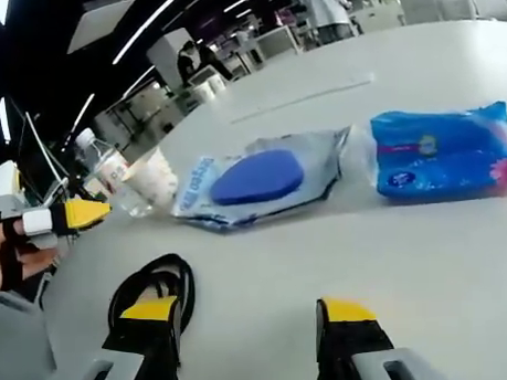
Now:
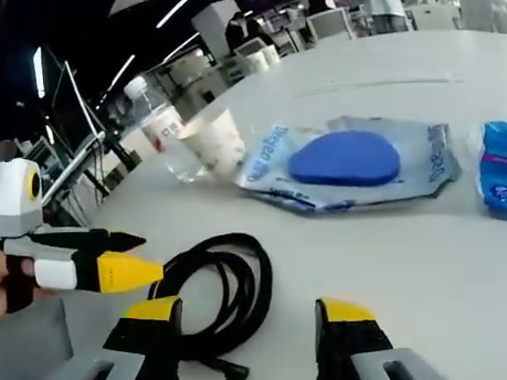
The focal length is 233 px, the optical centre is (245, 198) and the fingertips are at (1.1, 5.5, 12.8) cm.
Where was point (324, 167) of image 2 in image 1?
[238, 188]
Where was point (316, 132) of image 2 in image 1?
[236, 158]
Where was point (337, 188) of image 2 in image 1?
[250, 205]
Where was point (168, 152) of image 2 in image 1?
[118, 193]
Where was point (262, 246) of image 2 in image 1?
[188, 264]
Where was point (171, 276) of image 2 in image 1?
[124, 297]
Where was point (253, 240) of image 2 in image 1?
[180, 260]
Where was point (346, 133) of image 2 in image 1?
[260, 154]
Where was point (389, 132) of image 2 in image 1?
[296, 146]
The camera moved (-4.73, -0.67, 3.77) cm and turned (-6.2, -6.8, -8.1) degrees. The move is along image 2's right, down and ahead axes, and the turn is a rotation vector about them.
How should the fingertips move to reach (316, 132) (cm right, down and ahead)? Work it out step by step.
Match in image 1: (236, 158)
Lens distortion: too large to triangulate
Depth by eye ~ 25.2 cm
Right of the camera ~ 8.2 cm
Down from the camera ~ -7.7 cm
From the fingertips = (right, down, depth) - fingertips = (8.2, -7.7, 25.2) - (1.1, 5.5, 12.8) = (7.1, -13.2, 12.4) cm
Between the fingers? no
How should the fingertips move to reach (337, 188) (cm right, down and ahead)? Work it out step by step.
Match in image 1: (250, 205)
Lens distortion: too large to triangulate
Depth by eye ~ 18.7 cm
Right of the camera ~ 7.8 cm
Down from the camera ~ -0.9 cm
From the fingertips = (right, down, depth) - fingertips = (7.8, -0.9, 18.7) - (1.1, 5.5, 12.8) = (6.7, -6.4, 5.9) cm
Between the fingers? no
